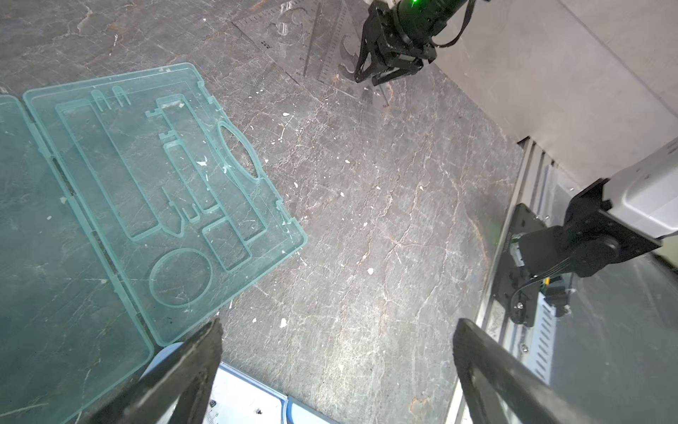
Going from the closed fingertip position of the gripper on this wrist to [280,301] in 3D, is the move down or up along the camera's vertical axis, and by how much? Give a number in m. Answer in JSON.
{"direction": "down", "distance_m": 0.042}

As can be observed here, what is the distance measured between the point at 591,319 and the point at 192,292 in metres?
0.58

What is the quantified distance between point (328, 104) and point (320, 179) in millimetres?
126

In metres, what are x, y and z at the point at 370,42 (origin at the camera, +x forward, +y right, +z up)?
(0.312, 0.043, 0.197)

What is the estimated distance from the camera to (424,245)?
0.33 m

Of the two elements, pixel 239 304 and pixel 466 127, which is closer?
pixel 239 304

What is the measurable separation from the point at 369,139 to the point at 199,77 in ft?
0.79

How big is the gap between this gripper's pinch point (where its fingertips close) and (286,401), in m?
0.15

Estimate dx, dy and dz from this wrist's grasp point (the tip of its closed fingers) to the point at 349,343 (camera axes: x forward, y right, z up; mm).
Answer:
(151, 12, -86)

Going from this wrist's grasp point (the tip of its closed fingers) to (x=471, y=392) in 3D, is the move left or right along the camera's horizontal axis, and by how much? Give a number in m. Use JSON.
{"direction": "right", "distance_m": 0.046}

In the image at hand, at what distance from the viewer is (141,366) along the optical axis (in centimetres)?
18.5

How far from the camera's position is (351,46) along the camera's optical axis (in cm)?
43.9

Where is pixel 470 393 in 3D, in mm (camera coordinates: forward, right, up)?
(82, 46, -62)

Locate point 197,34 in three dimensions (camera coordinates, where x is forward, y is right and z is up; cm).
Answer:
(32.2, -19.1, 21.5)

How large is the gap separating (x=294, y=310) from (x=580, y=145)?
2.171 ft

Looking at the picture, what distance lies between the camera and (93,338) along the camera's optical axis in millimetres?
181

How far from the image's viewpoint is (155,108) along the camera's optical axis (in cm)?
26.3

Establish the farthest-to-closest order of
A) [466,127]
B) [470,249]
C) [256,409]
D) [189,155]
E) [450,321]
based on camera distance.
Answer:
[466,127]
[470,249]
[450,321]
[189,155]
[256,409]

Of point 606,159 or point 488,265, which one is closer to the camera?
point 488,265

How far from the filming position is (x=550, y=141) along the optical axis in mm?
538

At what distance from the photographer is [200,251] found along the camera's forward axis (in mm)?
227

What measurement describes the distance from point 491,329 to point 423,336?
0.11 meters

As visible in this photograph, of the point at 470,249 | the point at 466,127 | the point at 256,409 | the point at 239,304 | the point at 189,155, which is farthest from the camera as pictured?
the point at 466,127

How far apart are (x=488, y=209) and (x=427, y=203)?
0.435 ft

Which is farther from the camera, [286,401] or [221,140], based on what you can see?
[221,140]

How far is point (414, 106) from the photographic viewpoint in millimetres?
441

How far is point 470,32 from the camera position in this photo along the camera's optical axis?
20.17 inches
